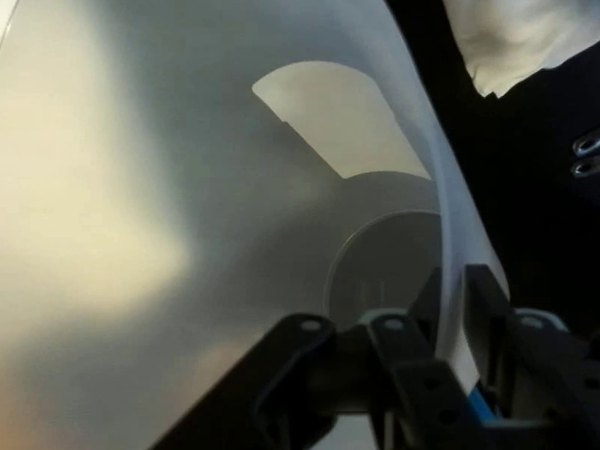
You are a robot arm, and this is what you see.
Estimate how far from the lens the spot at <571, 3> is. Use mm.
432 mm

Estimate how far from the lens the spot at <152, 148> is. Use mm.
256 mm

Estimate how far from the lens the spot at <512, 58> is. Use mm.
440 mm

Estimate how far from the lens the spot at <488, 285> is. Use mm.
146 mm

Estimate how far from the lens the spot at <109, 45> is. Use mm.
224 mm

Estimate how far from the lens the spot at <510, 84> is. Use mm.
458 mm

